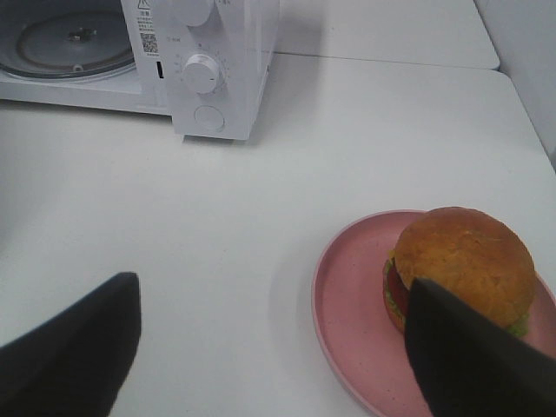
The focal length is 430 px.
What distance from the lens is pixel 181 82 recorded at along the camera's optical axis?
0.474 m

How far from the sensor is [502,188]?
49.1 cm

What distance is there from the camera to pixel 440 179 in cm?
50.0

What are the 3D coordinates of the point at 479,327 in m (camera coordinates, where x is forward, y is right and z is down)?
(0.089, 0.041, 0.027)

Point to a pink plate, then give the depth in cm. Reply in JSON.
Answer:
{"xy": [347, 317], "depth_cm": 37.3}

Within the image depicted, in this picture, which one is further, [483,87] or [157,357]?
[483,87]

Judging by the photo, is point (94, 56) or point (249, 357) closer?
point (249, 357)

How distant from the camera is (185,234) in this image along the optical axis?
1.445 ft

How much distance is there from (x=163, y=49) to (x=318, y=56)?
1.016ft

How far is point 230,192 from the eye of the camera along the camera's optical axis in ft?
1.581

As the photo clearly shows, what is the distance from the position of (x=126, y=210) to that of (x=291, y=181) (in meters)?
0.182

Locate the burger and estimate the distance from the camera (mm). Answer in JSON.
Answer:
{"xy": [465, 261], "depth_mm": 313}

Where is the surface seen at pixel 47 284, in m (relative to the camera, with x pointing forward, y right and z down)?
(0.398, -0.209, 0.083)

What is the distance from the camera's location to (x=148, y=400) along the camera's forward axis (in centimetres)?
33.0

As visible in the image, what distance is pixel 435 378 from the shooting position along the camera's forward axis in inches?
3.94

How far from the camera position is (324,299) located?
38.1 centimetres

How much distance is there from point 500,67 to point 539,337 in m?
0.471

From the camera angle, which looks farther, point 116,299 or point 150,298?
point 150,298

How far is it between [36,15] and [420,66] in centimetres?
57.3
